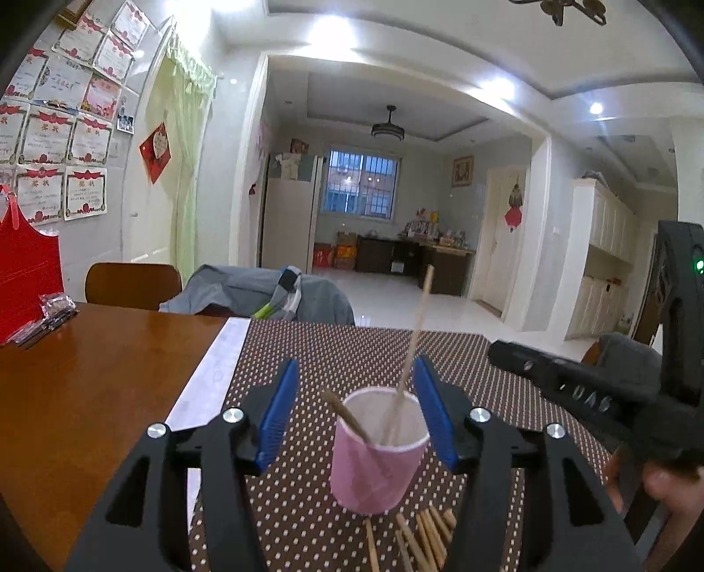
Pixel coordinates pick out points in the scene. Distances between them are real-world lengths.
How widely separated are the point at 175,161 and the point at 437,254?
336.3 centimetres

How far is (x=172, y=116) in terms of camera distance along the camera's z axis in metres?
1.191

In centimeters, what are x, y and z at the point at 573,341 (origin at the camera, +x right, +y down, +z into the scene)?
(288.9, 62.0, 265.6)

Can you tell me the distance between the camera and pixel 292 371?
109 mm

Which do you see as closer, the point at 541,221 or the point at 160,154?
the point at 160,154

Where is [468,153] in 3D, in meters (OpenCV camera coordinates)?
(1.951, -2.418, 3.891)

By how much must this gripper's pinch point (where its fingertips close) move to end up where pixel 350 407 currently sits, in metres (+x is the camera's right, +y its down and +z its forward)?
(-0.004, 0.062, 0.087)

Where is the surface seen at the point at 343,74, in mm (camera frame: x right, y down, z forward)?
(-100, -2073, 1921)

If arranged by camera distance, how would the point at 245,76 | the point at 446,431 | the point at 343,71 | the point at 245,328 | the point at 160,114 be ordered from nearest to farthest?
the point at 446,431, the point at 245,328, the point at 160,114, the point at 245,76, the point at 343,71

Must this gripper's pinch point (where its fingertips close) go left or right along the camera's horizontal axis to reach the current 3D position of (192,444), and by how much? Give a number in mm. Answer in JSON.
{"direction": "left", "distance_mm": 49}

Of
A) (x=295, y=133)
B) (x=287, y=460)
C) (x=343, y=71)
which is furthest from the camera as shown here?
(x=295, y=133)

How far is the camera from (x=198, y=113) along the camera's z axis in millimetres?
1441

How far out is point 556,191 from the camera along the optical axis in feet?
7.736

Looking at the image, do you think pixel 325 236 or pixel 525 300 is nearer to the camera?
pixel 525 300

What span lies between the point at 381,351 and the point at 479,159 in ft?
14.101

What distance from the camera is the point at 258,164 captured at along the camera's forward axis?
254.5cm

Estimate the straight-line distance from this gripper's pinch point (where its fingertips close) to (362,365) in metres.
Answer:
0.352

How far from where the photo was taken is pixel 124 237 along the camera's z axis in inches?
41.16

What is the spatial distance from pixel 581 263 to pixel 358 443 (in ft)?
11.559

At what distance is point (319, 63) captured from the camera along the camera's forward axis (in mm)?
1738

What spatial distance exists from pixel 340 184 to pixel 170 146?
11.324 ft

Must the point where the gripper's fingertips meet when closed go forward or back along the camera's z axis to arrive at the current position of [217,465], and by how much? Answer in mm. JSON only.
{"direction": "back", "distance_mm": 78}

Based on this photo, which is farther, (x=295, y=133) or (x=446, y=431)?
(x=295, y=133)

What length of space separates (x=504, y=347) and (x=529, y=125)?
327.5cm

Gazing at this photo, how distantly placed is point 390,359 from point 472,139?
4327mm

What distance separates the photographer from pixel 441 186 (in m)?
4.778

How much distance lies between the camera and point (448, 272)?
12.516 ft
